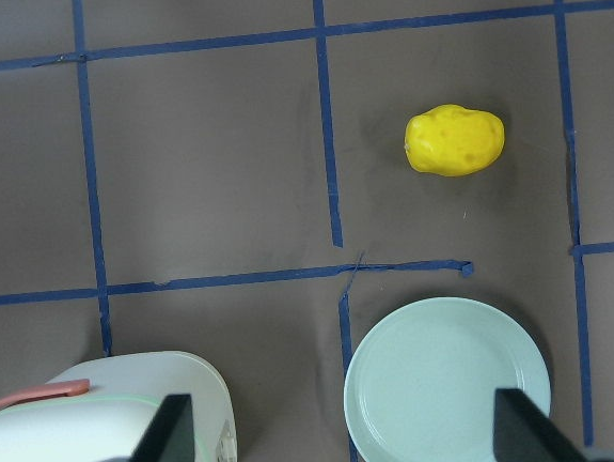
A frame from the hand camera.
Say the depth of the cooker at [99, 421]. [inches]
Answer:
13.1 inches
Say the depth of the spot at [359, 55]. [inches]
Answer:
18.9 inches
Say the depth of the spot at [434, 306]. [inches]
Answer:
18.7 inches
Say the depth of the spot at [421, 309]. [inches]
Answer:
18.8 inches
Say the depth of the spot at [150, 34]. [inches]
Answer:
19.1 inches
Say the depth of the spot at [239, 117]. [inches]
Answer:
19.2 inches
